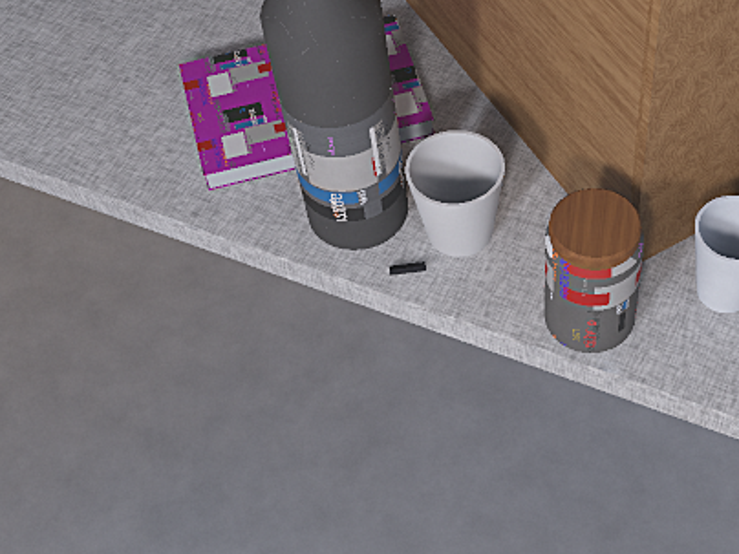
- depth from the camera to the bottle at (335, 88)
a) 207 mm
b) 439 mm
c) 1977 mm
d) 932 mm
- d)
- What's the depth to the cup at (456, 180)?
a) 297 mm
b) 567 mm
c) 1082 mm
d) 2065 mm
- c)
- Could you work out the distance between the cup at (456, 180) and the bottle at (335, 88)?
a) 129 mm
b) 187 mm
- b)
